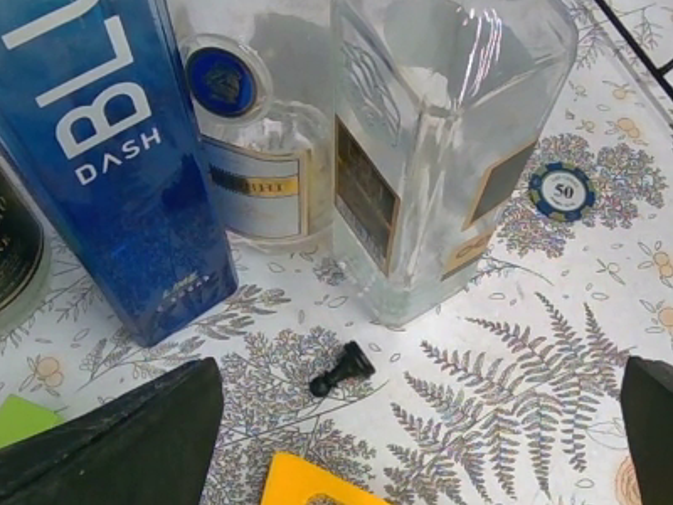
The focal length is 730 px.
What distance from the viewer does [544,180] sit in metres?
0.424

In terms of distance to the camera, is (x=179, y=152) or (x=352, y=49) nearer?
(x=352, y=49)

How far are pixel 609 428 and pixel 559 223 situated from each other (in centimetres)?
12.3

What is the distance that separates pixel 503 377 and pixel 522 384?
1.0 cm

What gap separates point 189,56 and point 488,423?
223 millimetres

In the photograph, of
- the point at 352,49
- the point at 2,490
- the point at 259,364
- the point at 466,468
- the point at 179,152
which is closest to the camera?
the point at 2,490

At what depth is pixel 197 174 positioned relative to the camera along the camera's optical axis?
286 millimetres

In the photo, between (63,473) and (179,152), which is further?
(179,152)

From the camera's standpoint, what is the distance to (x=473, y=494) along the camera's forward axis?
34.6cm

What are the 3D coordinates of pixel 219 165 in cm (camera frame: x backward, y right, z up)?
(-32.6, -4.9, 3.7)

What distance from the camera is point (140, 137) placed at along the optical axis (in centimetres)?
24.9

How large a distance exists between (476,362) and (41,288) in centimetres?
22.3

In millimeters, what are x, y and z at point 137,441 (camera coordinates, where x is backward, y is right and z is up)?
(-109, -29, -28)

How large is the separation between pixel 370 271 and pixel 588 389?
0.135m

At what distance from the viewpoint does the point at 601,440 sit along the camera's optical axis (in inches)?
14.09

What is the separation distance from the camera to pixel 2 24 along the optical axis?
186 millimetres

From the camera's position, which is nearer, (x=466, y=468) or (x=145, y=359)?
(x=466, y=468)

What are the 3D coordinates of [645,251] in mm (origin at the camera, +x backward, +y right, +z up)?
(-407, 182, 1)

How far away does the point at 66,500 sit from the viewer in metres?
0.089

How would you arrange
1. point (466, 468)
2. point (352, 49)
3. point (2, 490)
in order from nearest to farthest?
point (2, 490) < point (352, 49) < point (466, 468)

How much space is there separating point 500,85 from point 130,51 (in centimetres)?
10.9

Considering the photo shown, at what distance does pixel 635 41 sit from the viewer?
48.0cm

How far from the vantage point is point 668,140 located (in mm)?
443
